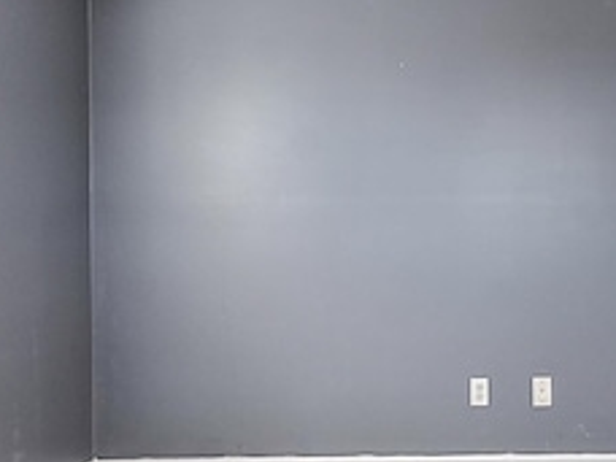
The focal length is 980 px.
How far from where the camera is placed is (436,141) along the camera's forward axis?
4.11 m

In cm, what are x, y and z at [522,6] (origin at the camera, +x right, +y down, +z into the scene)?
(90, -95, 403)

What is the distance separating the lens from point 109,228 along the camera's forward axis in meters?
4.40

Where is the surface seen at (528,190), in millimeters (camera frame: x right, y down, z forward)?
(924, -171, 4035)

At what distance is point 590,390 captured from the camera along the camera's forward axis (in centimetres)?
399

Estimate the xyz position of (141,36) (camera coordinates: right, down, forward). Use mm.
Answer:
(-669, -819, 4358)

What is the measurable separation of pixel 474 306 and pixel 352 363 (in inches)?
22.2

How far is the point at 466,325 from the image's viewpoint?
409 cm

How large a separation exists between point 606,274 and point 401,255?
87 centimetres

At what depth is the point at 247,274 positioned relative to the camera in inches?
168

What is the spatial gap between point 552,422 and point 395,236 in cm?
103

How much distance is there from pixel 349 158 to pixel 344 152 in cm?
3

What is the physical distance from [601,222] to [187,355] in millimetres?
1827

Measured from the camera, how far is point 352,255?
13.7 feet

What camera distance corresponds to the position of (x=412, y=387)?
13.6 ft

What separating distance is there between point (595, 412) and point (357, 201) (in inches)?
52.9

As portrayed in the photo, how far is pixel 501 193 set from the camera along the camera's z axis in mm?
4060

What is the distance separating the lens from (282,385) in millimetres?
4247
